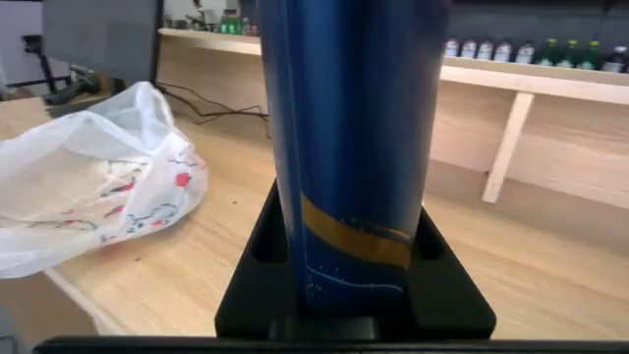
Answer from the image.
[request] How far off is the spot at pixel [67, 208] from whoever took this picture in cm? Digits only.
[reply] 39.0
[request] What's the camera's distance to the spot at pixel [230, 137] in cm? Digits only.
[reply] 61.4
[request] Please report the distance between the lens and the spot at pixel [465, 315]. Report lengths in cm. Digits only.
[reply] 6.5
[request] Less than 55 cm from the camera: is that where the spot at pixel [175, 245] is?
[reply] yes
